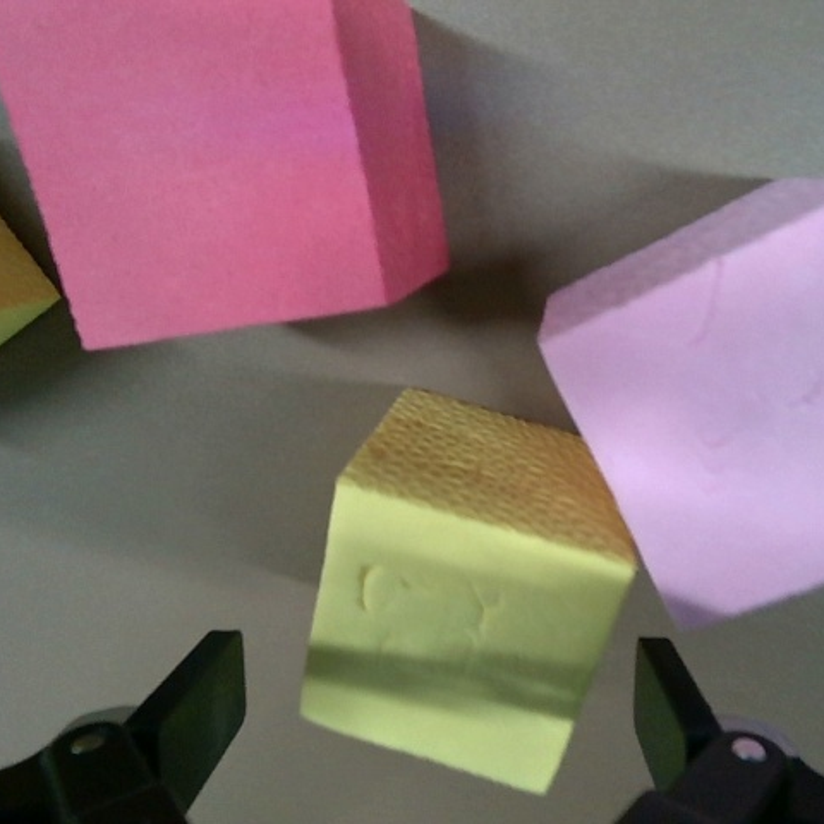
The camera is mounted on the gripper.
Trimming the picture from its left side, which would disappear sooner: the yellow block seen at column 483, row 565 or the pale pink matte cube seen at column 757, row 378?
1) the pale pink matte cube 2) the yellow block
2
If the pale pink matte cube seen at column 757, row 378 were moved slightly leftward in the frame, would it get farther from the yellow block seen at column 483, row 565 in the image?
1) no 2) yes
1
